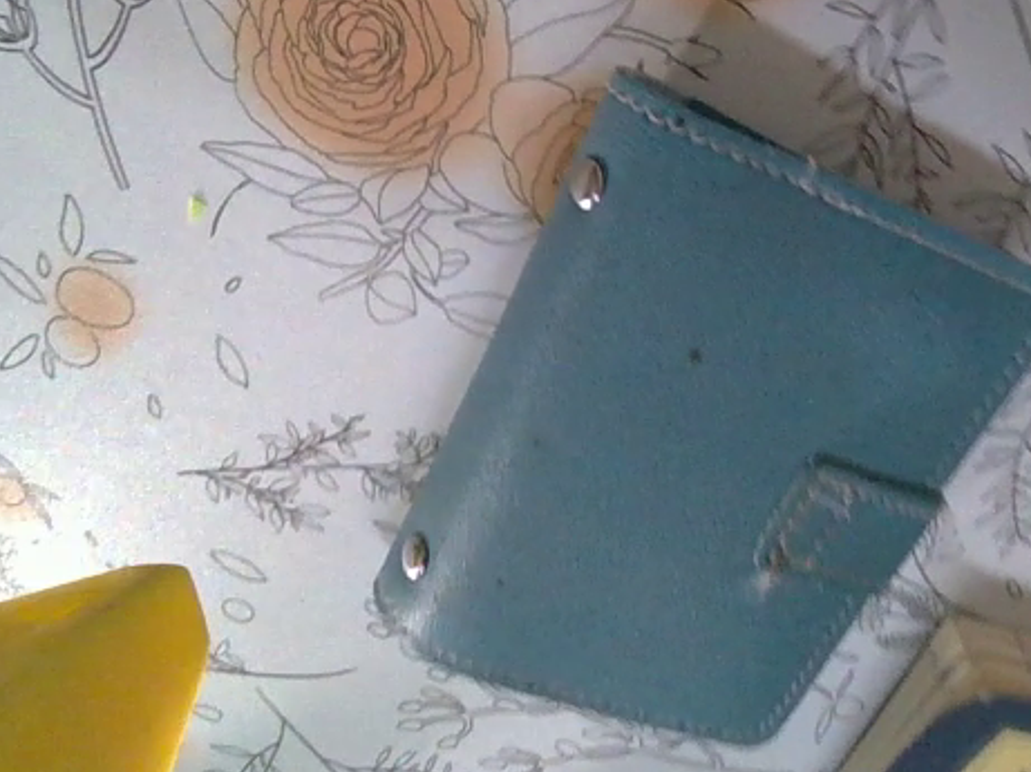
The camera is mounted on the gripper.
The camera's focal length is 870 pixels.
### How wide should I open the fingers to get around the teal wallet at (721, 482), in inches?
3.1 in

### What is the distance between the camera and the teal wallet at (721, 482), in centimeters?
13.9 cm

